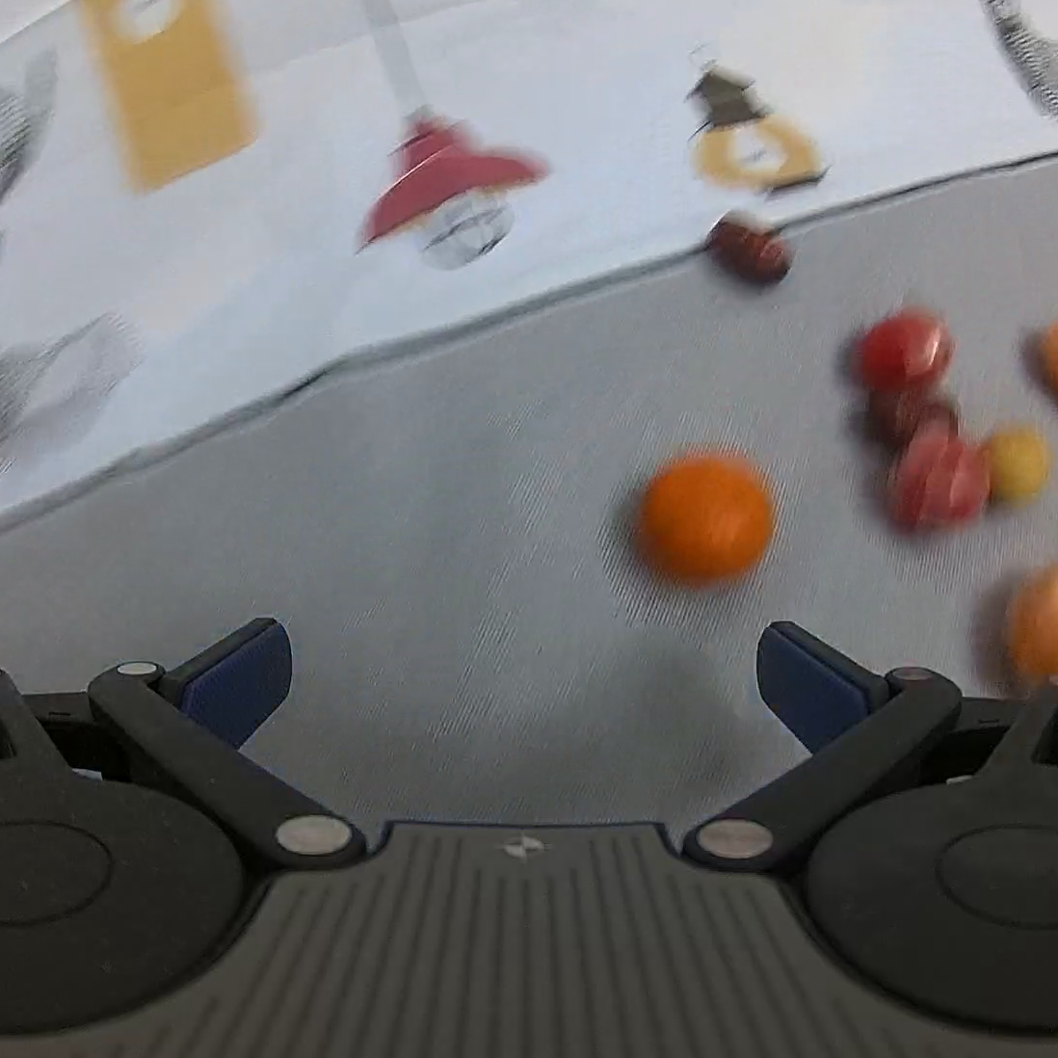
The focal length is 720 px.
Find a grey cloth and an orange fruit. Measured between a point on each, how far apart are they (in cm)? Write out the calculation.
Grey cloth: at (428, 516), depth ~ 22.2 cm
Orange fruit: at (705, 516), depth ~ 18.5 cm
Gap across the image ~ 7.8 cm
Depth gap = 22.2 - 18.5 = 3.7 cm
Distance = sqrt(gap across the image**2 + depth gap**2) = sqrt(7.8**2 + 3.7**2) = 8.6 cm
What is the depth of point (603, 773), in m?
0.172
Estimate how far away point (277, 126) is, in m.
0.280
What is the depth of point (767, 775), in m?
0.166
